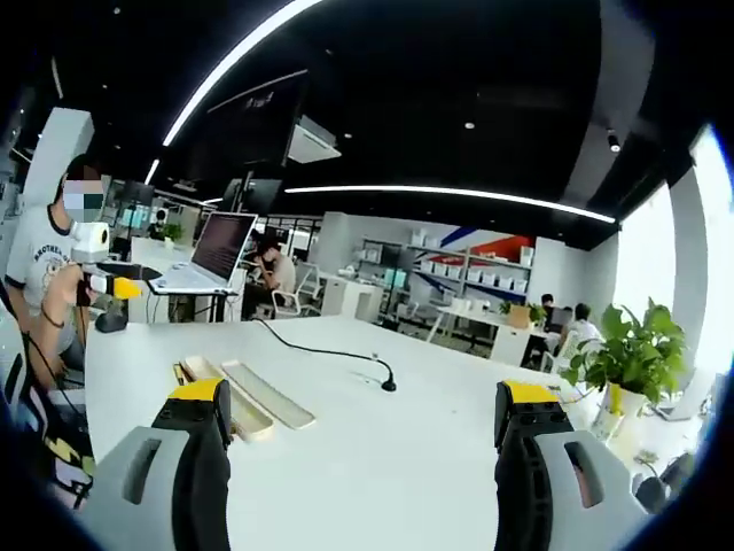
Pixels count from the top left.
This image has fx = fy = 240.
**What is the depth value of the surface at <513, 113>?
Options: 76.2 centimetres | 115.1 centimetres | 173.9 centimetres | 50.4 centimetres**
173.9 centimetres

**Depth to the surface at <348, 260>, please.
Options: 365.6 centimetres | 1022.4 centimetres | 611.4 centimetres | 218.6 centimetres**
611.4 centimetres

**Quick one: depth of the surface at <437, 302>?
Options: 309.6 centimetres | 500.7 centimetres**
500.7 centimetres

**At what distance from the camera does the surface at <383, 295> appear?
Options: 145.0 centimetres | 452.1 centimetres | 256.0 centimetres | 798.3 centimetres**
452.1 centimetres

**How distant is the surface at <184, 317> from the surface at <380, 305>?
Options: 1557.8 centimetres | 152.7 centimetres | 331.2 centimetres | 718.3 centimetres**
331.2 centimetres

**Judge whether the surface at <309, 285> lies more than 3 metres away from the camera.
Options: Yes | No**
Yes

